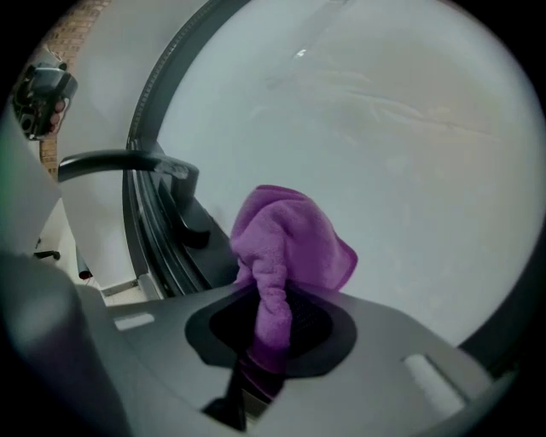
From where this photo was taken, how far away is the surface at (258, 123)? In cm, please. Roughly 12.5 cm from the viewpoint.
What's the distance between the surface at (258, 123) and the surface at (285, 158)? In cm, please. That's roughly 5.7 cm.
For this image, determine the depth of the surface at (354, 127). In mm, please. About 85 mm from the camera.
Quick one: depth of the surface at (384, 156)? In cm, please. 7.9 cm.
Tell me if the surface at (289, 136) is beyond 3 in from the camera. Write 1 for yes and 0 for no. 1
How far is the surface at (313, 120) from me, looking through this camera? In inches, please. Roughly 3.9 in from the viewpoint.
